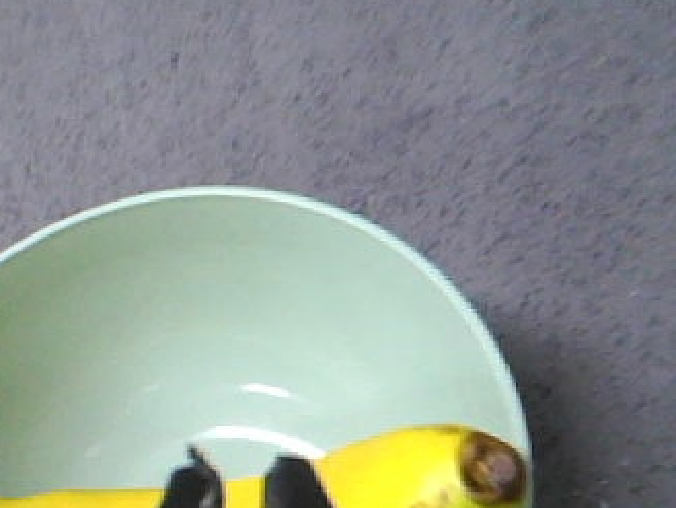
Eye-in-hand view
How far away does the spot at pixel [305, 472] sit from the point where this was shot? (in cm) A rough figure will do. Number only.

11

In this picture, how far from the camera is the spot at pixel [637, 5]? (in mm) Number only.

496

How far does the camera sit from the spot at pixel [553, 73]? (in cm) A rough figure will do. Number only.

48

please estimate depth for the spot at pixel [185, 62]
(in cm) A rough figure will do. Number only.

51

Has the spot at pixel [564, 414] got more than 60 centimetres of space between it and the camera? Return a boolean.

False

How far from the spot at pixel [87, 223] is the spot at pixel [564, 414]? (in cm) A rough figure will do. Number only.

18

